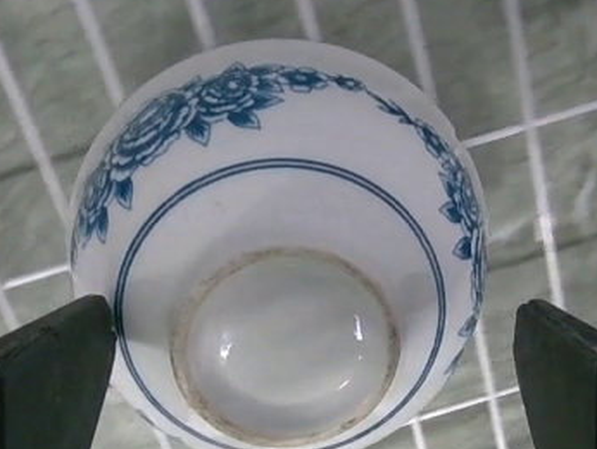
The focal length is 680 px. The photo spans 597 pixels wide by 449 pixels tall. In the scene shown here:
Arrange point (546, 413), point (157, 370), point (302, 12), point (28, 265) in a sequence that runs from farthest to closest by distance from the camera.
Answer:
point (28, 265) > point (302, 12) > point (157, 370) > point (546, 413)

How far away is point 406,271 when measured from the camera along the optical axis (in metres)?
0.145

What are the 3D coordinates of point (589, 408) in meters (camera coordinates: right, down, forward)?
(0.047, 0.030, 0.106)

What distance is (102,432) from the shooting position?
26.7 cm

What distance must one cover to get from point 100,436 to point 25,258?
0.077 meters

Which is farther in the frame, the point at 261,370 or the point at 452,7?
the point at 452,7

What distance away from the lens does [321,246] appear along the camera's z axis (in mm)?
140

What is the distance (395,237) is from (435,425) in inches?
6.16

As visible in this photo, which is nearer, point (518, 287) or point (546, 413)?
point (546, 413)

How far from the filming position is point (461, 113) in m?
0.232

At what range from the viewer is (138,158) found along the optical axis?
152 mm

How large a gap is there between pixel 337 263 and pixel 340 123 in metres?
0.030

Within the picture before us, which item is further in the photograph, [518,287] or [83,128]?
[518,287]

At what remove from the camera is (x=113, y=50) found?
0.221 metres

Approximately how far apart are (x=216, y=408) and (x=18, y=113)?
0.132 m

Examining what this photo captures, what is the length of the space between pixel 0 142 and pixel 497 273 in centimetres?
18.1

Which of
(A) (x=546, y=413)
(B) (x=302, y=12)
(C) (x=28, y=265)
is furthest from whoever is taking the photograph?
(C) (x=28, y=265)

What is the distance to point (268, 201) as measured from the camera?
141mm

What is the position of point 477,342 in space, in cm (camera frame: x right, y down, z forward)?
(7.0, 4.6, 26.1)

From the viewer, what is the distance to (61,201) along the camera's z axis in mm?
236

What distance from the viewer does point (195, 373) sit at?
0.146 meters

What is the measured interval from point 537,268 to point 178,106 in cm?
16.0

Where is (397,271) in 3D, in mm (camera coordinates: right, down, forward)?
(21, 10, 144)
